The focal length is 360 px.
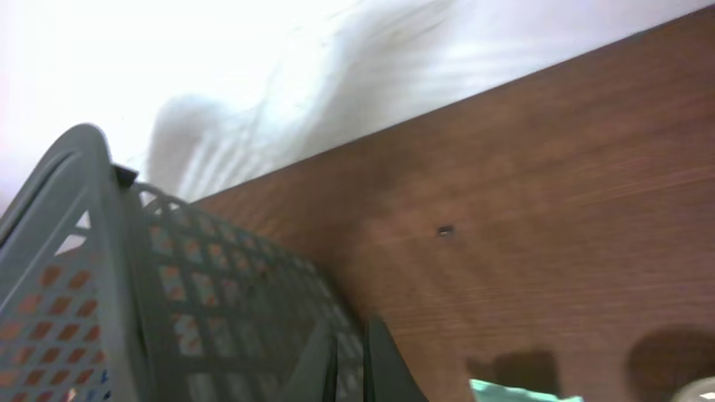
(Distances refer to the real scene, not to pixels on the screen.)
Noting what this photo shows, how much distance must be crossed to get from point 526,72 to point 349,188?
23.5cm

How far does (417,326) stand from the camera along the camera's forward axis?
1.178ft

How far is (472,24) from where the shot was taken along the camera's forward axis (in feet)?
1.013

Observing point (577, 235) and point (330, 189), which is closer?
point (577, 235)

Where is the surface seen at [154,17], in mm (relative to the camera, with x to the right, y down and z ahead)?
(-161, -147, 289)

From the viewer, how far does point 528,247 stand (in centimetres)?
32.4

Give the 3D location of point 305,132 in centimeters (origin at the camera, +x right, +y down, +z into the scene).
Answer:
(-6.2, -8.5, 45.9)

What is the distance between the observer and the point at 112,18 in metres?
0.288

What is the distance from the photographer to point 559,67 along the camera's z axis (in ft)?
1.167

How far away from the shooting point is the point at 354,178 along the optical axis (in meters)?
0.459

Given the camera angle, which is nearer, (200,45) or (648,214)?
(648,214)

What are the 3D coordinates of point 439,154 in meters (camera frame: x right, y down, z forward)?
(0.094, -0.050, 0.402)

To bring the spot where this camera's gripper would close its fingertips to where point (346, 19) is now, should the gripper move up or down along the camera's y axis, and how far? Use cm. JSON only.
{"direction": "up", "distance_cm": 18.5}

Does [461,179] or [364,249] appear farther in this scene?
[364,249]

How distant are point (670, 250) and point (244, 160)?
477 millimetres

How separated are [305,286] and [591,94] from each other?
32.3 cm

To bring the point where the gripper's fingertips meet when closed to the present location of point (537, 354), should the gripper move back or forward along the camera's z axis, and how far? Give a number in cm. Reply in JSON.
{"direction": "forward", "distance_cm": 20.2}

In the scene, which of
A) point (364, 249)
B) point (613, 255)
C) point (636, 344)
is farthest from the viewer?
point (364, 249)

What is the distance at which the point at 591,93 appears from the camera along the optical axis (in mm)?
332

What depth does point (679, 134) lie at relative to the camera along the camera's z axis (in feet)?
0.941

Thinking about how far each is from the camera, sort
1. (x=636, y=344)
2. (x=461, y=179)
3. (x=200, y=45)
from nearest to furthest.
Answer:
1. (x=636, y=344)
2. (x=200, y=45)
3. (x=461, y=179)

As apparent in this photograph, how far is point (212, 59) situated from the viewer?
336mm

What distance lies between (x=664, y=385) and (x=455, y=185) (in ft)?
0.732

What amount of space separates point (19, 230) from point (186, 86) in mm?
189

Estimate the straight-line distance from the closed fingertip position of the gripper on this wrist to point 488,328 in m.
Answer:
0.270

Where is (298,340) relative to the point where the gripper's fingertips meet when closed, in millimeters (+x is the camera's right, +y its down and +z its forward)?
(-40, 68, 171)

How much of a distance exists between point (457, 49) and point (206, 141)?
322mm
